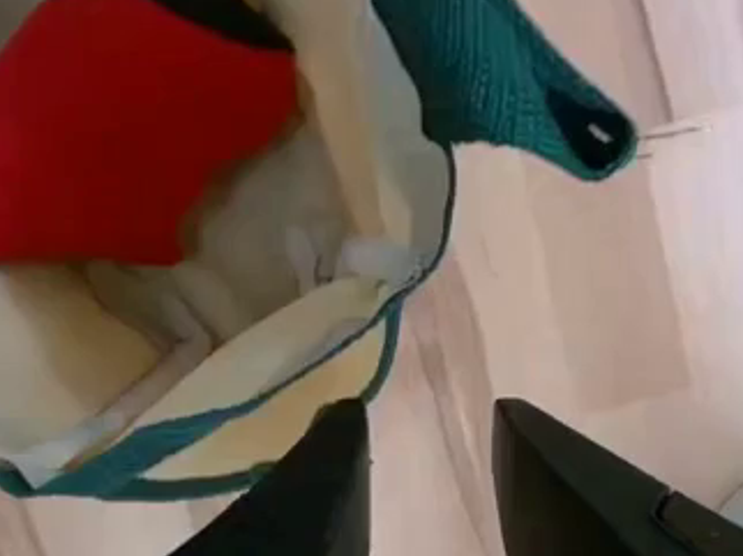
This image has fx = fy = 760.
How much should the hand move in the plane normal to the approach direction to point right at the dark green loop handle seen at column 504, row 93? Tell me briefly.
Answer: Shift 0.9 cm right and 4.7 cm up.
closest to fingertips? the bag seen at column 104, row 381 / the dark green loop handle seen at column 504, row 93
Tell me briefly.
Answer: That would be the dark green loop handle.
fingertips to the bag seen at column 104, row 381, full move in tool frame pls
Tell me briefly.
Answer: Move 8.6 cm left, 3.6 cm down and 9.4 cm forward.
